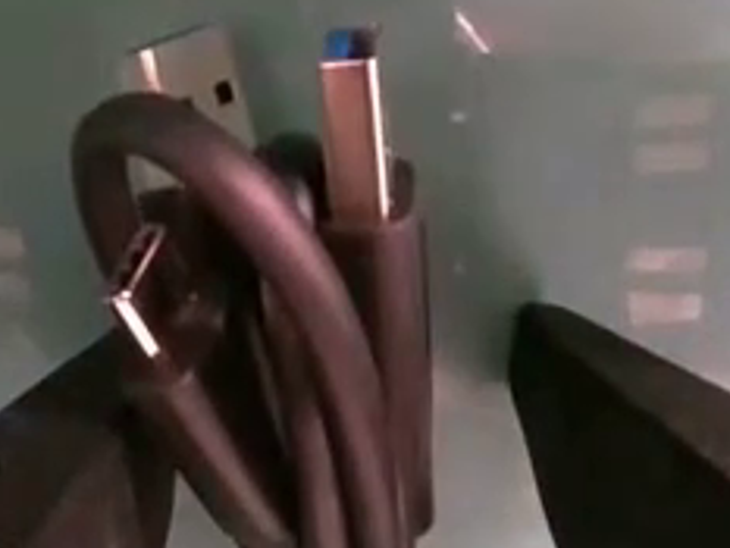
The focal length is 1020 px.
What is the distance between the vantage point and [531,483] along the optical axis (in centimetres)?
12.5

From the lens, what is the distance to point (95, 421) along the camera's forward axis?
0.076 meters

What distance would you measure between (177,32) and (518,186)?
0.135 feet

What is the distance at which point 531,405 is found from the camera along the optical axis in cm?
10.7

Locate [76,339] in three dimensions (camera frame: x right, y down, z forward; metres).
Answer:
(-0.033, 0.007, 0.115)

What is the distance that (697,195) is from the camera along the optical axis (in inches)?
4.63

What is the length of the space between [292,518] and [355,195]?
29mm

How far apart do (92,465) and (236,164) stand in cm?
2.6

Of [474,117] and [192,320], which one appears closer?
[192,320]

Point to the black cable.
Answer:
(296, 311)

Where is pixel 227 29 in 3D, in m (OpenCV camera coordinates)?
(-0.015, -0.026, 0.106)

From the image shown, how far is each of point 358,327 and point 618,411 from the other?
2.2 centimetres

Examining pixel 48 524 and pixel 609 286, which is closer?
pixel 48 524

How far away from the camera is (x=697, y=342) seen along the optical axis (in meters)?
0.122

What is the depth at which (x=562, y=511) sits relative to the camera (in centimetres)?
9.9

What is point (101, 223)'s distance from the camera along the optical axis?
9.2cm

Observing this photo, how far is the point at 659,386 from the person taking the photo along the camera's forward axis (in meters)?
0.088

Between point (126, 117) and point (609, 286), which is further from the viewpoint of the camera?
point (609, 286)
